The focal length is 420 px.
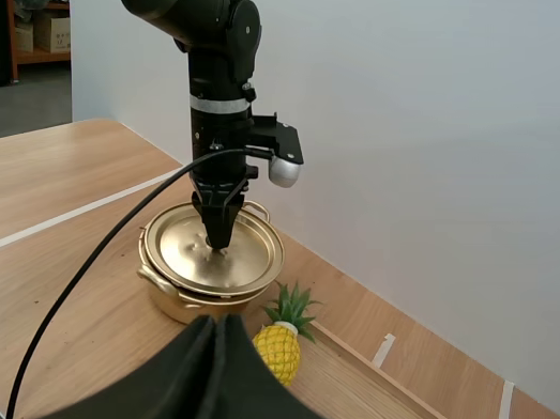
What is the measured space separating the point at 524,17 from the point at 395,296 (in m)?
0.387

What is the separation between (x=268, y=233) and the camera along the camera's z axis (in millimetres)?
544

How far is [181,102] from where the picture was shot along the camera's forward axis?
0.714 m

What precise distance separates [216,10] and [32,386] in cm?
37.8

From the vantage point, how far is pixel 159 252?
1.503ft

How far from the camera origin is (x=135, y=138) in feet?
2.596

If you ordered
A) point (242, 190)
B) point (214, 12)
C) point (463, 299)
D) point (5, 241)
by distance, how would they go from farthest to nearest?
point (463, 299), point (5, 241), point (242, 190), point (214, 12)

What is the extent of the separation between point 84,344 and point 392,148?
17.19 inches

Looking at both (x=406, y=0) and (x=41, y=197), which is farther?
(x=41, y=197)

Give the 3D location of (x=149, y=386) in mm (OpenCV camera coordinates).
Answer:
(-22, 30, 69)

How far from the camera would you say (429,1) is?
1.544 ft

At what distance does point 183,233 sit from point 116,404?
45.0 cm

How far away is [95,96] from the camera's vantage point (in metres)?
0.825

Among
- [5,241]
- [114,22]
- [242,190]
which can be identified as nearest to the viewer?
[242,190]

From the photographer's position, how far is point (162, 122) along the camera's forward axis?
0.754 meters

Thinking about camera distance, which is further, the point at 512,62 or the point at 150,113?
the point at 150,113

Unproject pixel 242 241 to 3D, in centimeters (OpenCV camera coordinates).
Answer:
(-4.8, 4.0, 52.7)

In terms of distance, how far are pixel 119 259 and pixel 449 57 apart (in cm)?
47.2

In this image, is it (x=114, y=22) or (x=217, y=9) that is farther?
(x=114, y=22)

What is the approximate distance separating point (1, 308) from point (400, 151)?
0.504m

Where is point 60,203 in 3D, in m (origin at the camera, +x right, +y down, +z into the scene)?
(-0.316, -0.008, 0.583)

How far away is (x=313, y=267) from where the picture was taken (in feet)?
2.113

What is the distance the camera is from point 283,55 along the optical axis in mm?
585
